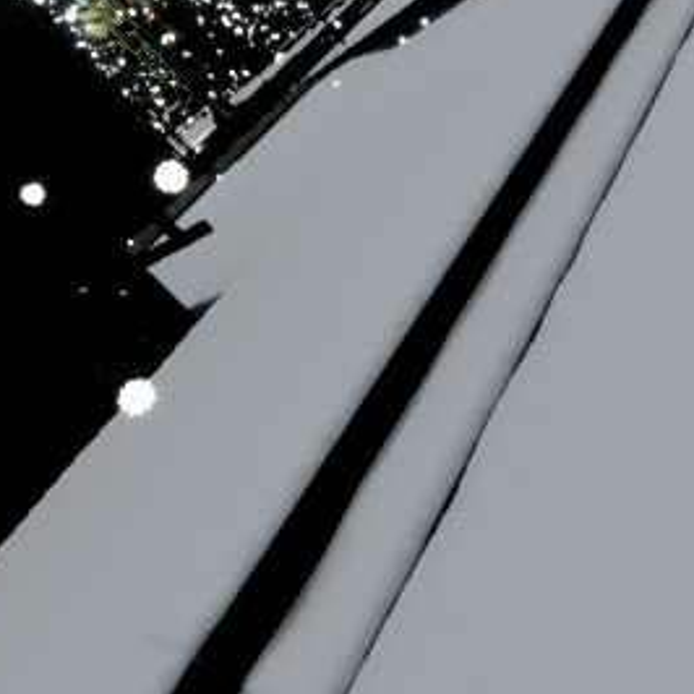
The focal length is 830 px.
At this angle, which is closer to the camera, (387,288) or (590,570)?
(590,570)

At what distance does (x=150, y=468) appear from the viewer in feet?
13.6

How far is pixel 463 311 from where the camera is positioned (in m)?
3.28

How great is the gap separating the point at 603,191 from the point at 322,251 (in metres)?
1.93

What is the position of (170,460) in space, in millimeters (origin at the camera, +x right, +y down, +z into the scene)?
(-742, 451, 4016)

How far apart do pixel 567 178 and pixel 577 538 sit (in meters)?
1.83

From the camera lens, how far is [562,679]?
186cm

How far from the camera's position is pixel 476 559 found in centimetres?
235

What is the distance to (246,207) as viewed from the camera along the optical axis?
11.8 metres

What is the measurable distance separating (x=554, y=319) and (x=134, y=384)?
1.39 m

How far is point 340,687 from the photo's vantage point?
7.81ft

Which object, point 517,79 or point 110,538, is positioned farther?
point 517,79

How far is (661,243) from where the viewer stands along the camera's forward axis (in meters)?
2.71

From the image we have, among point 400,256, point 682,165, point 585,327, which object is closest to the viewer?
point 585,327

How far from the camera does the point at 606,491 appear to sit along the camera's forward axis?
7.00 feet

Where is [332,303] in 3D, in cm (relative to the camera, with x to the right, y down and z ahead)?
(-5, -22, 393)

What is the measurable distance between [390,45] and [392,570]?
1299cm

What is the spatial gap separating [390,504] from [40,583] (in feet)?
6.65

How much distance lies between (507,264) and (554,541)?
1384 mm

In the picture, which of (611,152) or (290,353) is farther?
(290,353)

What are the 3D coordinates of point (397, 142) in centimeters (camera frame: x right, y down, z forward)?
(35, -140, 551)

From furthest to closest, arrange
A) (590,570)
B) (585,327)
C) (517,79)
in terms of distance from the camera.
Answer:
(517,79), (585,327), (590,570)

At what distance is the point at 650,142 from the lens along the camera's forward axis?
3.30 meters
